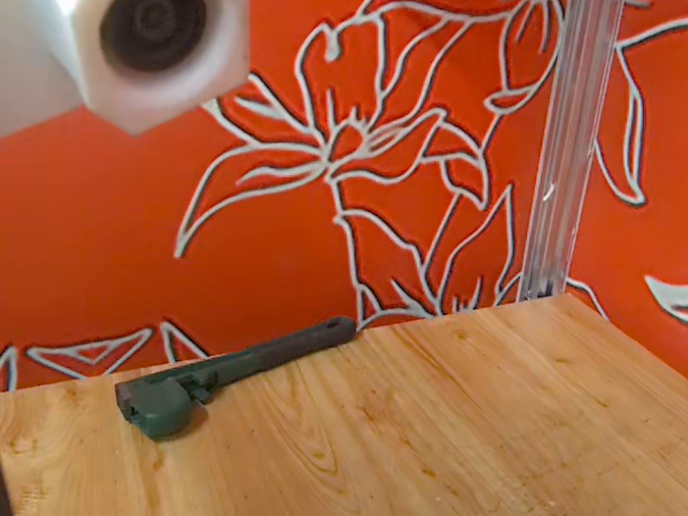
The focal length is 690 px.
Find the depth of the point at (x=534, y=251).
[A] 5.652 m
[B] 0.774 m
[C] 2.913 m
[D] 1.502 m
B
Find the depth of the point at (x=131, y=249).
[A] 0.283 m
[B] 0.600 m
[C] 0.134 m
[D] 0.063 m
B
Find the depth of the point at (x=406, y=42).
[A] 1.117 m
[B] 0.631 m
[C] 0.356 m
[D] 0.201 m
B
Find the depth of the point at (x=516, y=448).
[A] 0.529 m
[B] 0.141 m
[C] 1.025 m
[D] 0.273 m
A
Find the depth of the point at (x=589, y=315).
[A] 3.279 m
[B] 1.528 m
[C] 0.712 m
C
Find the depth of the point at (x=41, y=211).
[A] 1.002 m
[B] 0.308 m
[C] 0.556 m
C
